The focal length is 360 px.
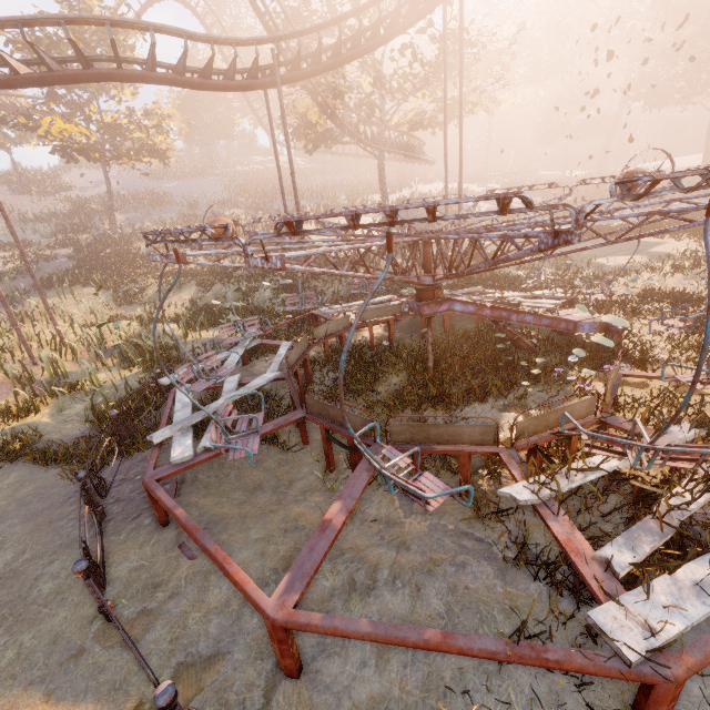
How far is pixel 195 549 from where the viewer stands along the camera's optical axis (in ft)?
17.2

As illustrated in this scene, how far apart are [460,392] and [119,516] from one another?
6.82 meters

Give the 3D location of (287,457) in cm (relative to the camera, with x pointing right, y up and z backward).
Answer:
(-139, -213, -736)

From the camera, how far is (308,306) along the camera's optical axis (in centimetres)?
1109

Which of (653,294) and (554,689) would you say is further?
(653,294)

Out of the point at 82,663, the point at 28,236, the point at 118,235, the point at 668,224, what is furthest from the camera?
the point at 28,236

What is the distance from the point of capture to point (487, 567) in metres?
4.23

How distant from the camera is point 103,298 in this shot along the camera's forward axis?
20766 mm

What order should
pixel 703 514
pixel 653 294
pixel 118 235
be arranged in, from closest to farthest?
pixel 703 514, pixel 653 294, pixel 118 235

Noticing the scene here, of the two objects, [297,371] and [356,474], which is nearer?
[356,474]

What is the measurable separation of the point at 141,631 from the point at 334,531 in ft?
8.49

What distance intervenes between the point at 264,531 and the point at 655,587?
4.65 m

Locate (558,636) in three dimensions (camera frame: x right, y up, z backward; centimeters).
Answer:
(201, -277, -350)

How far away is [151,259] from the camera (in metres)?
4.85

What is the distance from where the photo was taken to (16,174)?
45719 mm

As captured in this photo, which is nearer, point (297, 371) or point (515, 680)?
point (515, 680)

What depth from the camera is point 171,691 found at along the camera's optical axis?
9.16 ft

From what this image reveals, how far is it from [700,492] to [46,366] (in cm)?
1518

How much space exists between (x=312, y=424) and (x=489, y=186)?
49650mm

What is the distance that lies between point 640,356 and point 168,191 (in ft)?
177

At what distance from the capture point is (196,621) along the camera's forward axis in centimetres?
420

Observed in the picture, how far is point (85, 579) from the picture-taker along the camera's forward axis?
4027 millimetres

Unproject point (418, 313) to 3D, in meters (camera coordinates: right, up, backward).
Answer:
(1.37, 0.89, -7.62)
